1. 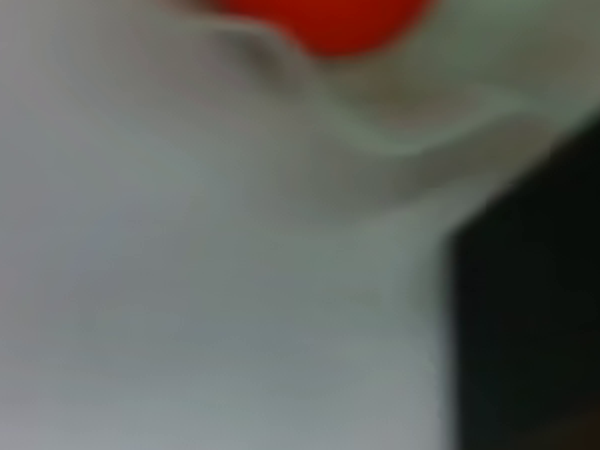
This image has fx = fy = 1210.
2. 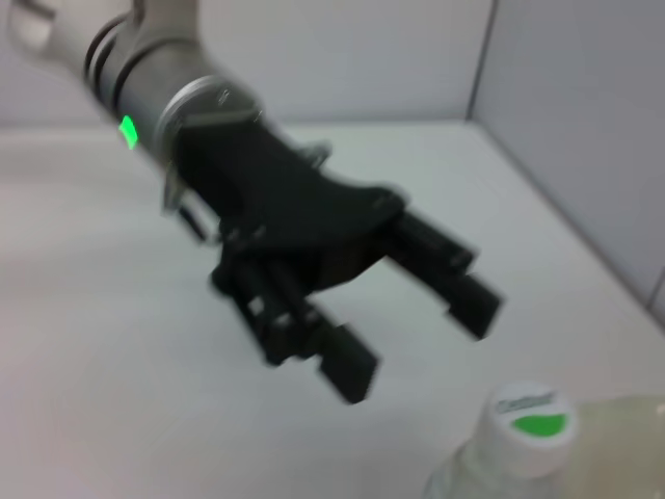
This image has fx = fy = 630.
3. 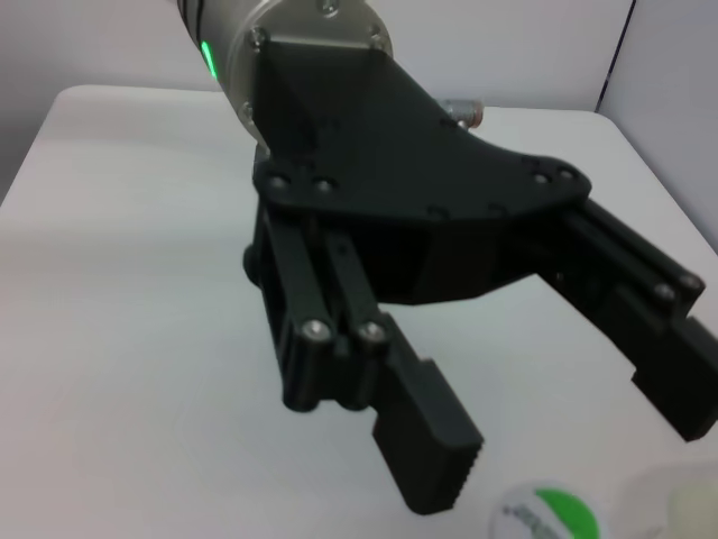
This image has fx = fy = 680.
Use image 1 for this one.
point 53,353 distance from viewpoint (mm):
331
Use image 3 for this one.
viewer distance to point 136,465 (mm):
375
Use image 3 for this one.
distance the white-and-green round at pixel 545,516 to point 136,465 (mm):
227
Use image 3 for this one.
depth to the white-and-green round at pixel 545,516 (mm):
379
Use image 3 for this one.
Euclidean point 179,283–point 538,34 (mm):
479
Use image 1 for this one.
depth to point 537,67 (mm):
389
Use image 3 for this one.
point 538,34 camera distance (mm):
732
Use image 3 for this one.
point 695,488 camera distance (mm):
353
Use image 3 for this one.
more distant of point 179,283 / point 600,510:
point 179,283
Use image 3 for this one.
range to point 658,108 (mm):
688
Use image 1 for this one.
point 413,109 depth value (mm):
371
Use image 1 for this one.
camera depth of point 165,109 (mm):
362
